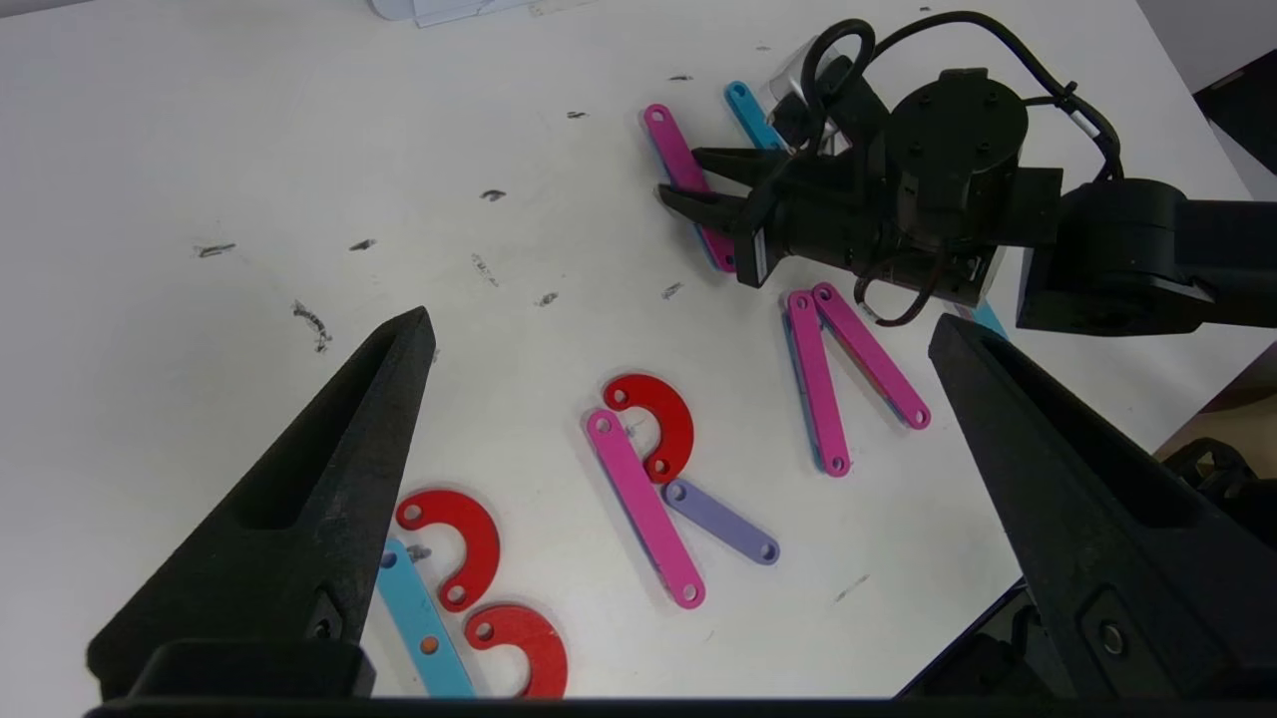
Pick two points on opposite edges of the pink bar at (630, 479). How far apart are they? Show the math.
Physical span ≈ 13.1 cm
Endpoints: (595, 411), (695, 606)
Span in pixels = √((695 - 595)² + (606 - 411)²) = 219 px
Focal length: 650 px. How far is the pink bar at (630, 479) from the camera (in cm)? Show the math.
Distance = focal length × physical span / span in pixels = 650 × 13.1 / 219 = 38.9 cm
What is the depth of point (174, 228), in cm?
35.5
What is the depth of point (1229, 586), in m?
0.070
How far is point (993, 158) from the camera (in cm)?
28.0
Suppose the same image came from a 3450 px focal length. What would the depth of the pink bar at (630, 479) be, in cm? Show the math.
Distance = focal length × physical span / span in pixels = 3450 × 13.1 / 219 = 206.4 cm
